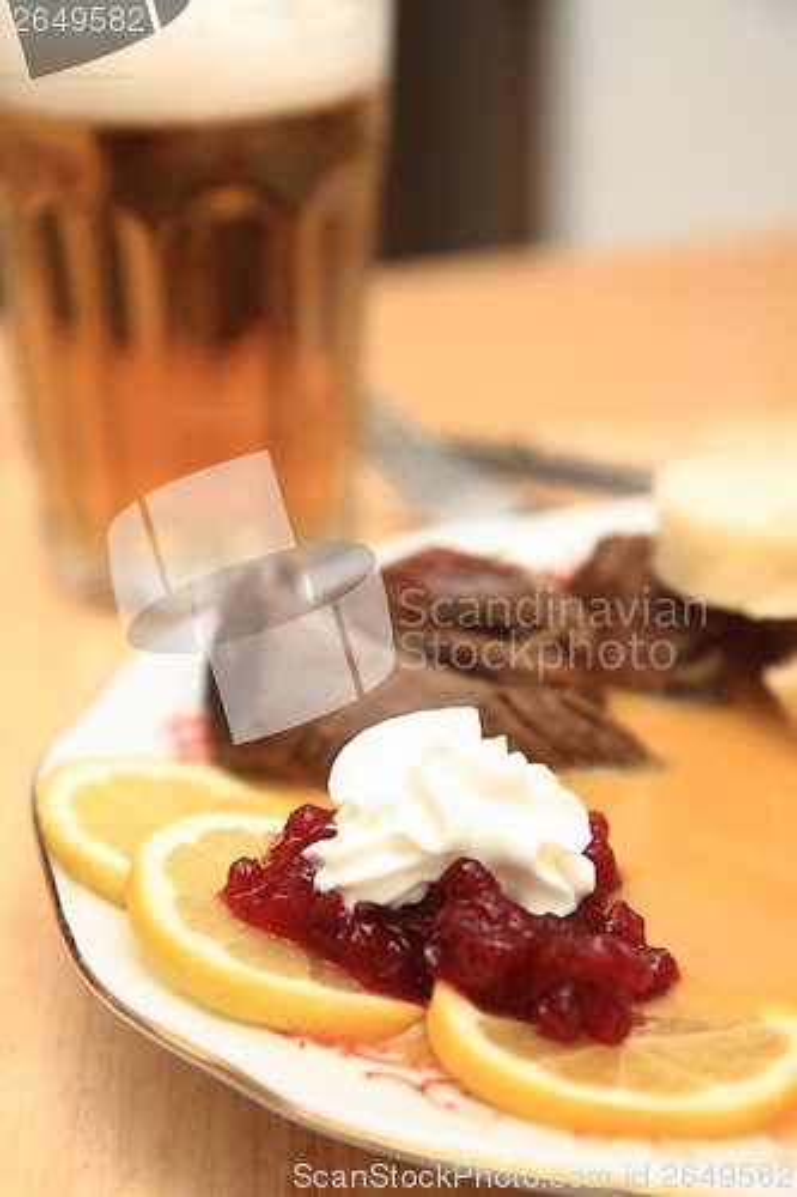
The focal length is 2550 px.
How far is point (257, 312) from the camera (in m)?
0.608
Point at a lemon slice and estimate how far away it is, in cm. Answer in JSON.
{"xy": [238, 946], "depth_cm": 41.5}
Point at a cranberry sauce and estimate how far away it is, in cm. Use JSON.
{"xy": [467, 937], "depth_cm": 40.5}
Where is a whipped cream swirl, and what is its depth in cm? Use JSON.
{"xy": [451, 815], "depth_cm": 42.0}
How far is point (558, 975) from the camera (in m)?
0.401
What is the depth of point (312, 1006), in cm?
40.5
